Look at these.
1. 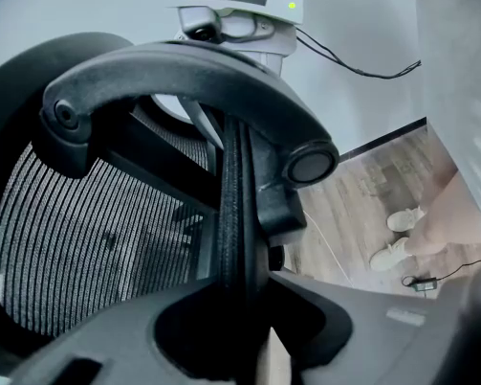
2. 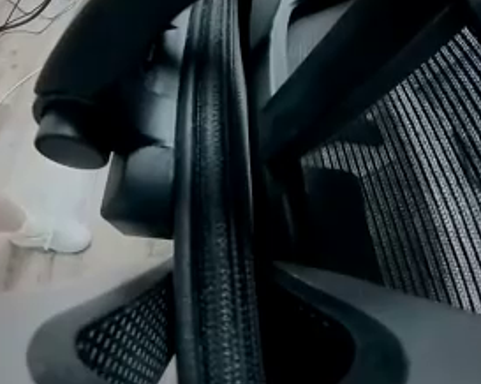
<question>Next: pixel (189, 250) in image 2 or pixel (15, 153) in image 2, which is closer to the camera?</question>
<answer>Pixel (189, 250) in image 2 is nearer the lens.</answer>
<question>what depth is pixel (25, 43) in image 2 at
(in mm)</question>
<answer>941 millimeters from the camera.</answer>
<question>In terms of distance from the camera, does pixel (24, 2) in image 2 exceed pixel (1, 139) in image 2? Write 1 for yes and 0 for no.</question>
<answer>1</answer>
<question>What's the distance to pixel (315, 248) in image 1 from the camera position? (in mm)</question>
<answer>Roughly 884 millimeters.</answer>
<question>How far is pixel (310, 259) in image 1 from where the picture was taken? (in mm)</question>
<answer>That's 872 millimeters.</answer>
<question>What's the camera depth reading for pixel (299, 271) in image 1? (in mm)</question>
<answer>887 millimeters.</answer>
